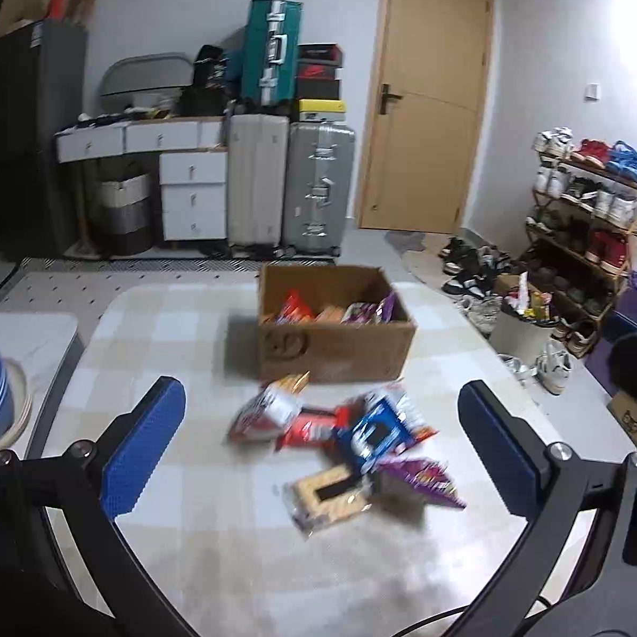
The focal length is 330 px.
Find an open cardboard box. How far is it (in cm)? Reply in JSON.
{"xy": [335, 349], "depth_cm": 43.4}
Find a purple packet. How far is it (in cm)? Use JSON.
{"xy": [423, 475], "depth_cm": 29.0}
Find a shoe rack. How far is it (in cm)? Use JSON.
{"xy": [586, 207], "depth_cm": 131.7}
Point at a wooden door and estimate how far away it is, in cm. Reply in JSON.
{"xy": [428, 94], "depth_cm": 226.8}
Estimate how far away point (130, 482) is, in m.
0.06
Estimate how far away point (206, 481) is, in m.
0.32
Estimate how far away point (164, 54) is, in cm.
159.2
